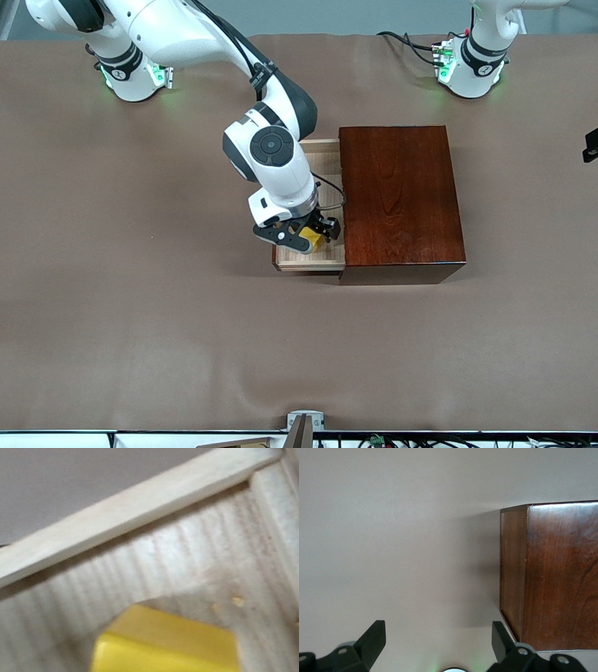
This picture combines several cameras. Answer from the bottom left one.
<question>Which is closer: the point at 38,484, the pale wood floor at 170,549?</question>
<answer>pale wood floor at 170,549</answer>
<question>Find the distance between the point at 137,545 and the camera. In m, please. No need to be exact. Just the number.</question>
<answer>0.18</answer>
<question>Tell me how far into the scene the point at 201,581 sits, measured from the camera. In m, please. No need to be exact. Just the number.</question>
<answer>0.18</answer>
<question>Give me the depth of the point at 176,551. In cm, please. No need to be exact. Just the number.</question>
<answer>18</answer>
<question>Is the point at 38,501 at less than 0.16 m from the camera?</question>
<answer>no</answer>
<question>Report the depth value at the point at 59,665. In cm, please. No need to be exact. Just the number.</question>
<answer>19</answer>
